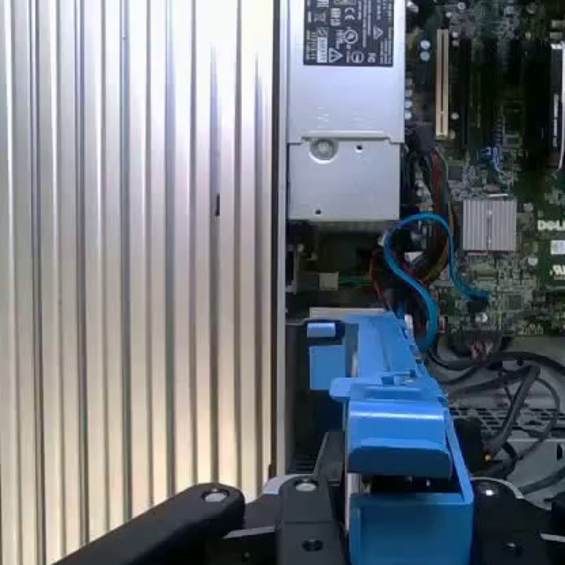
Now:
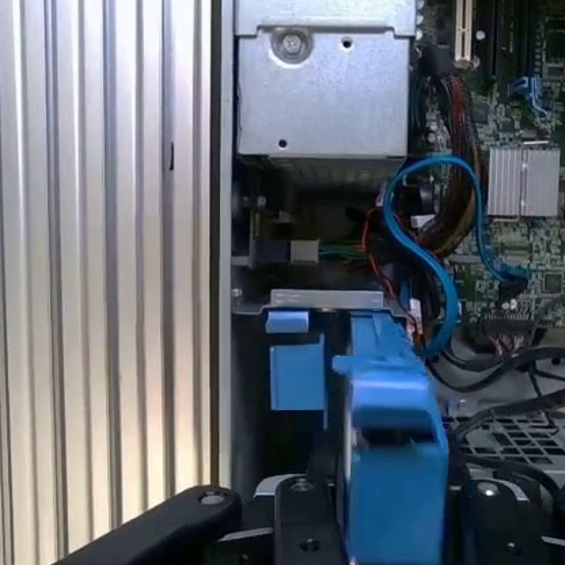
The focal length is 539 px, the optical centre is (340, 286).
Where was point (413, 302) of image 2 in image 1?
[407, 317]
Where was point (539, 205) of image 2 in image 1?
[502, 242]
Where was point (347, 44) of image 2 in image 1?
[359, 147]
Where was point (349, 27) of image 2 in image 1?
[361, 137]
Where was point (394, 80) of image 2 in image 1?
[391, 170]
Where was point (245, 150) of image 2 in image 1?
[293, 216]
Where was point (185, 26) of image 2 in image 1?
[229, 107]
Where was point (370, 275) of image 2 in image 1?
[374, 296]
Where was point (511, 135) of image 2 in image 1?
[480, 189]
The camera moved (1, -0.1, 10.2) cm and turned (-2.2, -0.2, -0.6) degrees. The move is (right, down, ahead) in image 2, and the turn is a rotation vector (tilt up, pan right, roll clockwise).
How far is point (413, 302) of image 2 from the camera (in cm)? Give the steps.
Match in image 1: (407, 317)
Lens distortion: small
Without the rotation = (407, 317) rotated by (2.2, 0.2, 0.6) degrees = (409, 297)
Parallax in y = 297 - 302 = -5 px, too small to triangulate
Depth ≈ 29.9 cm
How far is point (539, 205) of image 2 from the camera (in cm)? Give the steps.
Match in image 1: (502, 242)
Lens distortion: small
Without the rotation = (502, 242) rotated by (2.2, 0.2, 0.6) degrees = (505, 223)
Parallax in x = 505 - 539 = -34 px
Pixels from centre = 505 - 340 = 165 px
Depth = (focal length * move right - pixels from centre * move ahead) / parallax = (539 * 1 - 165 * 10.2) / (-34) = (539 - 1683) / (-34) = -1144 / (-34) = 33.6 cm
